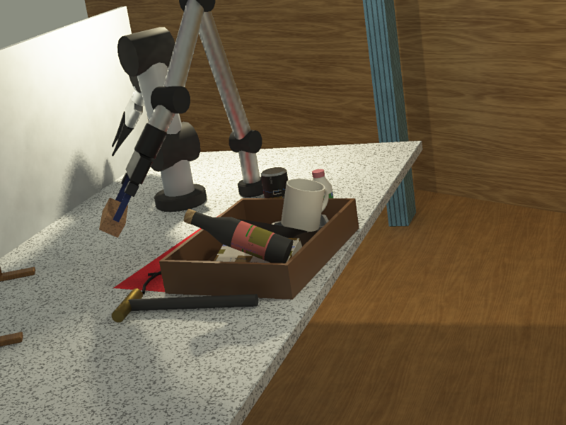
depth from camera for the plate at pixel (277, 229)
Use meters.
Around 2.11 meters.
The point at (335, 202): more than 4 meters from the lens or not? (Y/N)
N
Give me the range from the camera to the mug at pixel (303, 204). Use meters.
It's 2.16 meters away.
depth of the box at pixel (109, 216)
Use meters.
2.23 meters from the camera.
